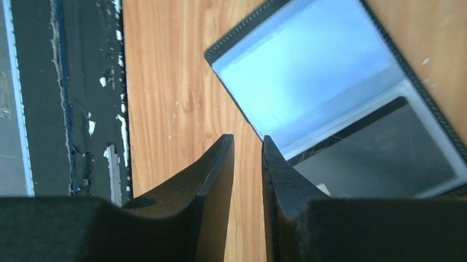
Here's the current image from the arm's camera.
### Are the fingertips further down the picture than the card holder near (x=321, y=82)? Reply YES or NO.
YES.

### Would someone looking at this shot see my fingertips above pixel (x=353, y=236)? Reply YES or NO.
YES.

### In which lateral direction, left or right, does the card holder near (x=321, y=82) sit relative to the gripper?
Right.

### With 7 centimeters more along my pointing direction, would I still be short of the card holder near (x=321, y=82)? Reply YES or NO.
NO.

